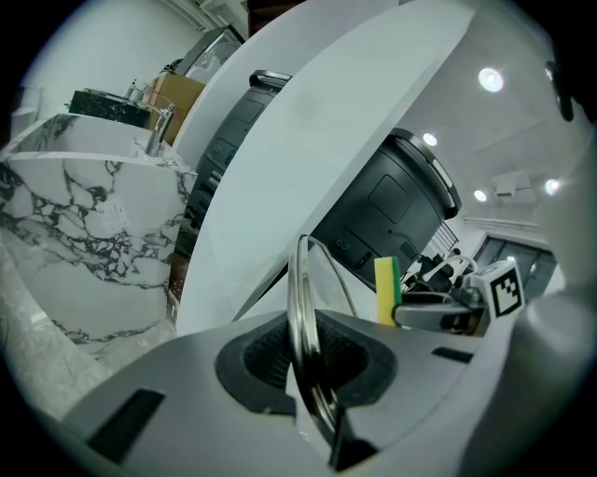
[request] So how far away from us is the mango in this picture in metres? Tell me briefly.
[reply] I can't tell, because I don't see any mango.
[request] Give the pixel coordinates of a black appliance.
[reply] (381, 205)
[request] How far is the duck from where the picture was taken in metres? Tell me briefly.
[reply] I'd need a view that shows the duck, and this one doesn't.
